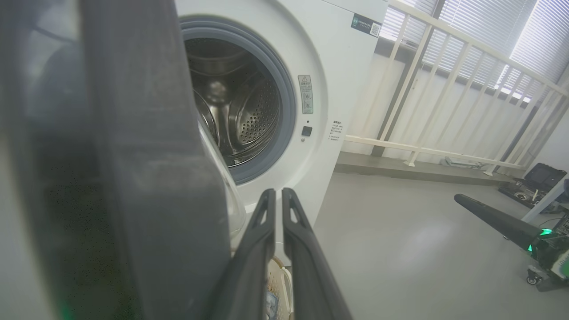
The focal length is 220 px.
is the point at <509, 290> behind the railing at <466, 42> depth-wise -> Nope.
How far do you reckon the railing at <466, 42> is from the point at <359, 188>? -> The distance is about 41.4 inches.
The point at <376, 210> is how far from the camera? -> The point at <376, 210> sits about 44.5 inches away.
I want to know how far the point at <473, 302> is from the camera. -> About 27.4 inches.
Is the point at <303, 46> nearer the camera than the point at <399, 176> is? -> Yep.
